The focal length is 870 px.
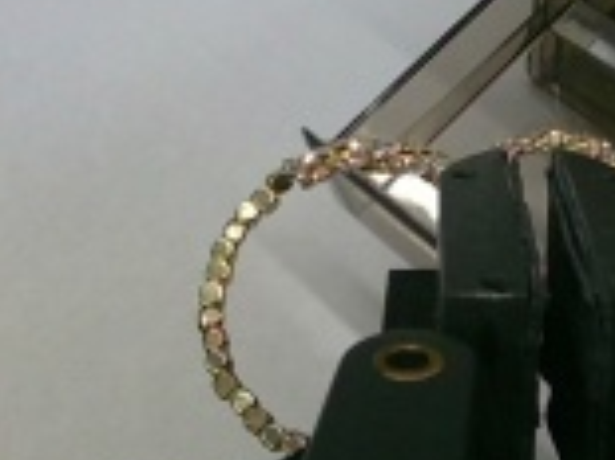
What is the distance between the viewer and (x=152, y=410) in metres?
0.214

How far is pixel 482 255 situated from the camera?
8.2 cm

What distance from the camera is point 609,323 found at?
71mm

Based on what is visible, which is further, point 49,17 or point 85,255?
point 49,17

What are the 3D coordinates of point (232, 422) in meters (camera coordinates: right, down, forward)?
(-0.016, 0.044, 0.208)

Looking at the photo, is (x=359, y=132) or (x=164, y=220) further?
(x=164, y=220)

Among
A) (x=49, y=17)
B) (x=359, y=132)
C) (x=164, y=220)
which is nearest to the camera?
(x=359, y=132)

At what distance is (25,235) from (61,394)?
0.157 feet

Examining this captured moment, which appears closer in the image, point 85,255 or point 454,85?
point 454,85

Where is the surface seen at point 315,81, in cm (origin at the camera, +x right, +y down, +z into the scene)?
(0.3, -4.3, 25.2)

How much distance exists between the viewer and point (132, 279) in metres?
0.232

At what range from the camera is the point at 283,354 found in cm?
21.4

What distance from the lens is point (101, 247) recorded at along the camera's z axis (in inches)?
9.41

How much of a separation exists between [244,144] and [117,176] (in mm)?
36

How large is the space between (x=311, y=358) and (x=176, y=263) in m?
0.046

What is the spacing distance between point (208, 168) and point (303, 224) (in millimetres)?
34

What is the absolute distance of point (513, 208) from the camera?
0.090 m

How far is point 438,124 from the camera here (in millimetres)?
192

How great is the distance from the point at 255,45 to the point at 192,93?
0.94 inches

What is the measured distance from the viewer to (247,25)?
0.268 metres

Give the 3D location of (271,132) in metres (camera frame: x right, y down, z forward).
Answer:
(-0.009, -0.027, 0.246)

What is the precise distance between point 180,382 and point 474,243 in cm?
14.3

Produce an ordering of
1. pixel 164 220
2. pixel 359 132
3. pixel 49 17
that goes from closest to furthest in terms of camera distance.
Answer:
pixel 359 132 → pixel 164 220 → pixel 49 17
